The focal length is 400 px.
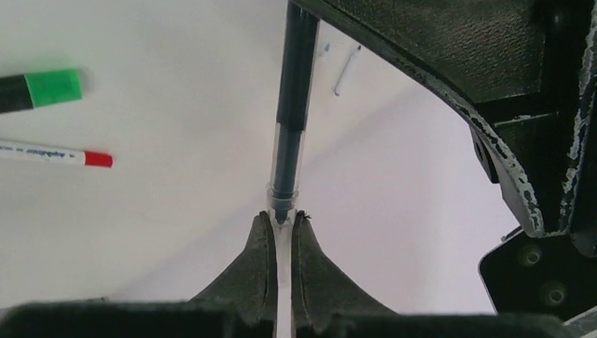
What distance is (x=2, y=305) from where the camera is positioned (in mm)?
514

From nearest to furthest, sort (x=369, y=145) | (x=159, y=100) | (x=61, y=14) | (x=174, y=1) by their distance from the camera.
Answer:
(x=61, y=14) → (x=174, y=1) → (x=159, y=100) → (x=369, y=145)

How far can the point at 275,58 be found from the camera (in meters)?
0.412

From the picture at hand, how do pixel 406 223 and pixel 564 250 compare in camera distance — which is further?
pixel 406 223

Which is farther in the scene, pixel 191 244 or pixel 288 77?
pixel 191 244

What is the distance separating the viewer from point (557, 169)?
0.106 m

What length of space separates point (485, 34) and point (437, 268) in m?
0.604

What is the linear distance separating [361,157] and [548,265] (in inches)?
22.22

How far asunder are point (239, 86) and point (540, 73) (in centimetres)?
34.1

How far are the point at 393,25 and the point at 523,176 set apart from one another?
52 mm

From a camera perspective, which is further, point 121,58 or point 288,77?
point 121,58

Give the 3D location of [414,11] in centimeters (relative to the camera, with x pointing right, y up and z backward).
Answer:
(2.8, 3.8, -9.9)

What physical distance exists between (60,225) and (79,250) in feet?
0.284

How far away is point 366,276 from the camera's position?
2.179 feet

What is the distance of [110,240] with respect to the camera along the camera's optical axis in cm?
53.3

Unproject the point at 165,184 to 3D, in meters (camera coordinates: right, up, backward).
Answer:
(-0.165, -0.019, -0.494)

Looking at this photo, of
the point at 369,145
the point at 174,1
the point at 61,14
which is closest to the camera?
the point at 61,14

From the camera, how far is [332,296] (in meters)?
0.077

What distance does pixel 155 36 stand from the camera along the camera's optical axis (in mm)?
301

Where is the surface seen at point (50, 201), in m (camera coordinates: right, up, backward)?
(-0.246, -0.032, -0.391)

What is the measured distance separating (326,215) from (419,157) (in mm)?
184

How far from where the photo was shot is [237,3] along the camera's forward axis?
321 millimetres

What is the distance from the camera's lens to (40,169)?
0.347 metres
